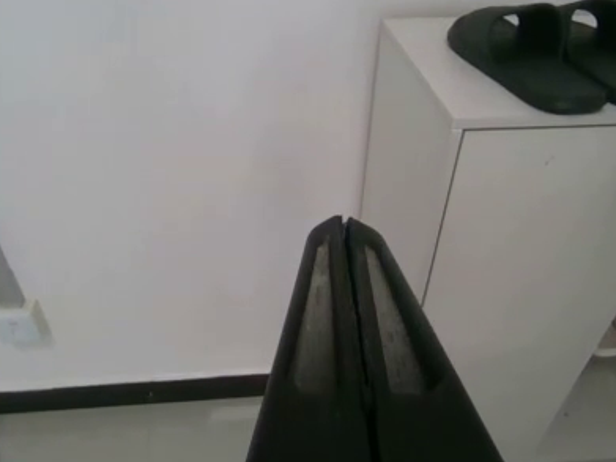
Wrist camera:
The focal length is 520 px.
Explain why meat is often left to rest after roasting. Resting lets the juices settle back into the meat, so less runs out when it's carved.
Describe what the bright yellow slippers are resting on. The slippers are dark, not yellow; they're on a white cabinet.
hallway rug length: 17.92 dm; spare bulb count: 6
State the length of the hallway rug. 17.92 dm
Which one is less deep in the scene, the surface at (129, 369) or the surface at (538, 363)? The surface at (538, 363)
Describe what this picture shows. A dark gripper points toward a white wall with a dark skirting strip, beside a white cabinet with a pair of dark slippers on top.
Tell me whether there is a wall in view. Yes, there is.
